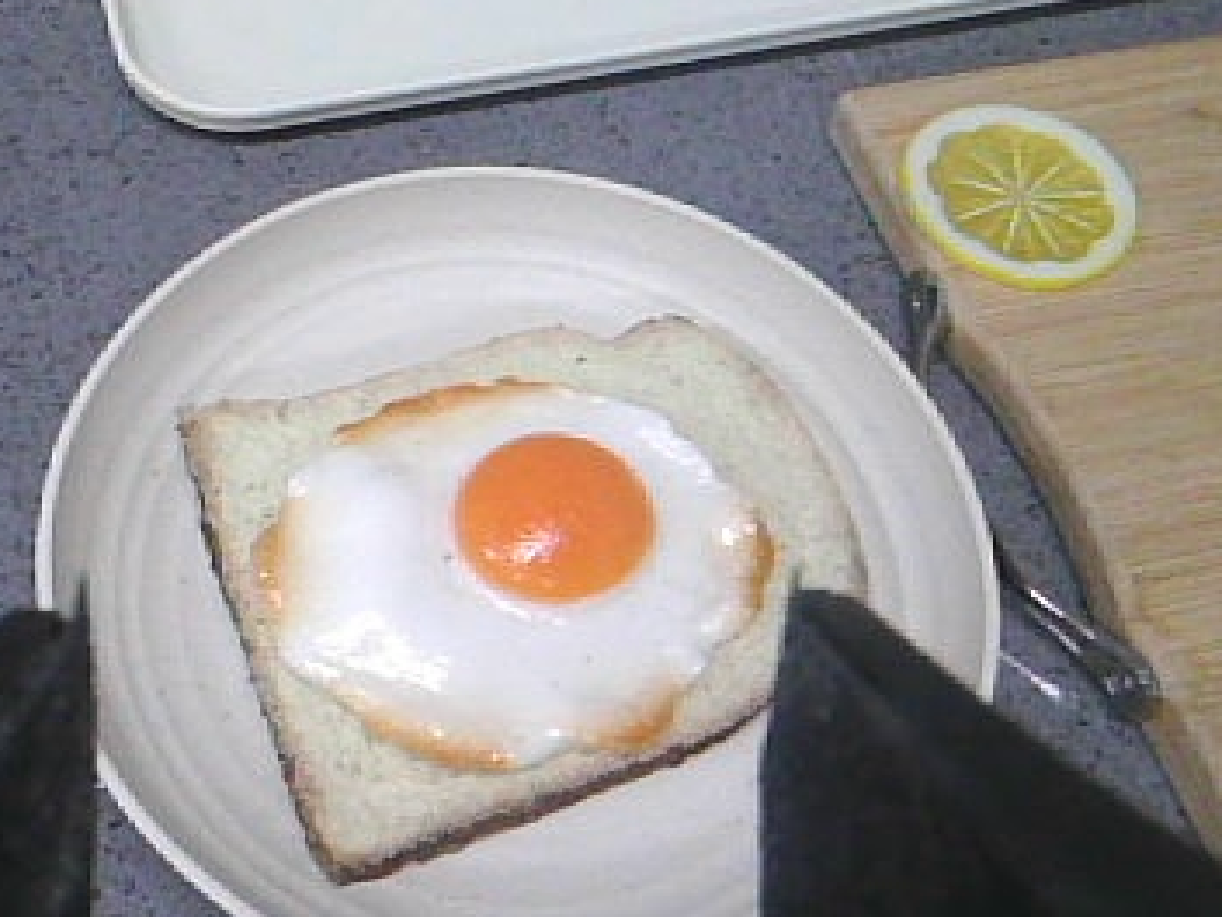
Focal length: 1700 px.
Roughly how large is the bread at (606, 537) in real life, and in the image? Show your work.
Real span ≈ 13.2 cm
Opposite edges: (247, 654), (825, 466)
Span in the image = sqrt((825 - 247)^2 + (654 - 466)^2) = 608 px
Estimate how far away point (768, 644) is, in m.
0.348
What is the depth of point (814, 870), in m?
0.105
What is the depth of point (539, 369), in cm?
38.4
